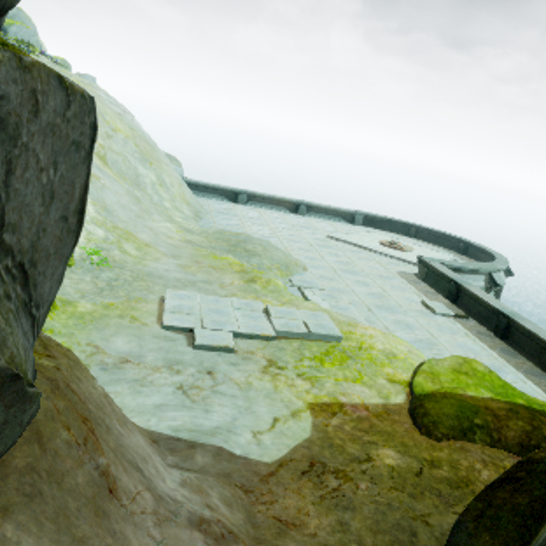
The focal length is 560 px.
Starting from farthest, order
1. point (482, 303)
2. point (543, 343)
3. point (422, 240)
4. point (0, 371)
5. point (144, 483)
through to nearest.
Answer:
1. point (422, 240)
2. point (482, 303)
3. point (543, 343)
4. point (144, 483)
5. point (0, 371)

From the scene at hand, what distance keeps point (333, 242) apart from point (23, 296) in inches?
1008

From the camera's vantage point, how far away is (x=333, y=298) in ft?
60.0

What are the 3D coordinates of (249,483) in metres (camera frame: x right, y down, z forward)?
(-0.29, 2.79, 7.27)

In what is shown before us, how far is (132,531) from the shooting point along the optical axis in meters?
4.35

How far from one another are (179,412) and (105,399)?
355cm

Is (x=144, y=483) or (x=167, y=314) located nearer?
(x=144, y=483)

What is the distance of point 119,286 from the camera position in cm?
1407

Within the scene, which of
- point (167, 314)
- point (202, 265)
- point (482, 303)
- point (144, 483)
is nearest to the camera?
point (144, 483)

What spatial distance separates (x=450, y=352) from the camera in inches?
609

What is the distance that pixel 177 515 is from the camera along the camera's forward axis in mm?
5040

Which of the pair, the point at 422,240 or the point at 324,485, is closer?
the point at 324,485

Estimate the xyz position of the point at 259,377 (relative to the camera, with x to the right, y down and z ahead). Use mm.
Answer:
(-205, 1980, 10524)

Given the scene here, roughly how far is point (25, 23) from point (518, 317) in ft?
99.7

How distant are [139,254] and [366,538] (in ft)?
39.4

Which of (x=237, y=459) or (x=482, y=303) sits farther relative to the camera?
(x=482, y=303)

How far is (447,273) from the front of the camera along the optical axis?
22.0 metres

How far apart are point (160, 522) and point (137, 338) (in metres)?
6.94

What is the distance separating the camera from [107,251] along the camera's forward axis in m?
16.2

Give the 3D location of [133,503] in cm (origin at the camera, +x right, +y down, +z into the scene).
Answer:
(-110, 186, 457)

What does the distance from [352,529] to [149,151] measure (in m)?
24.1

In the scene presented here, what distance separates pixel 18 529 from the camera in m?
3.49

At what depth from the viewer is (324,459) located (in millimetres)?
8102
